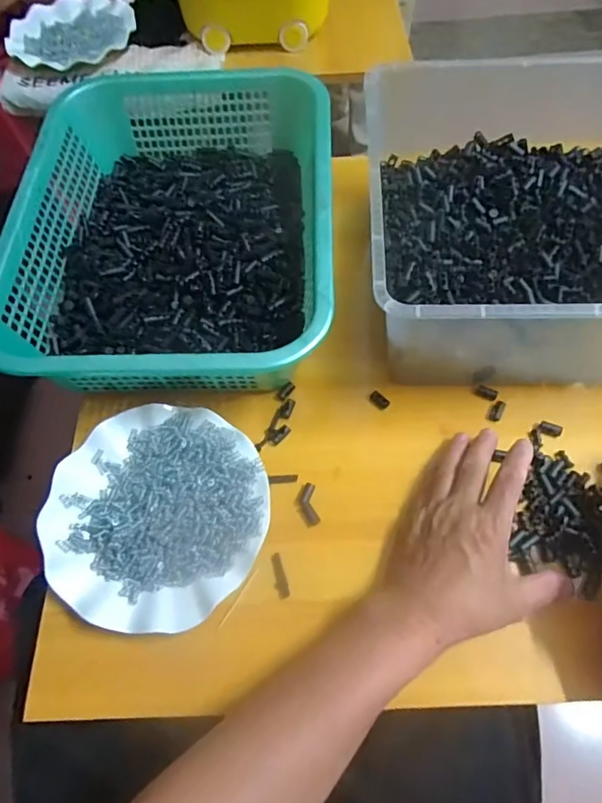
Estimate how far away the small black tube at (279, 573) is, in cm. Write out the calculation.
Edges: (274, 553), (284, 599)
Physical size ≈ 3.8 cm
Size in the image = √((284 - 274)² + (599 - 553)²) = 47 px
Focal length ≈ 520 px
Depth = focal length · physical size / size in the image = 520 · 3.8 / 47 = 42.0 cm
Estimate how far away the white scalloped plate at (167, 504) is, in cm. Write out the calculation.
Edges: (36, 520), (269, 520)
Physical size ≈ 19.5 cm
Size in the image = 269 - 36 = 233 px
Depth = focal length · physical size / size in the image = 520 · 19.5 / 233 = 43.5 cm
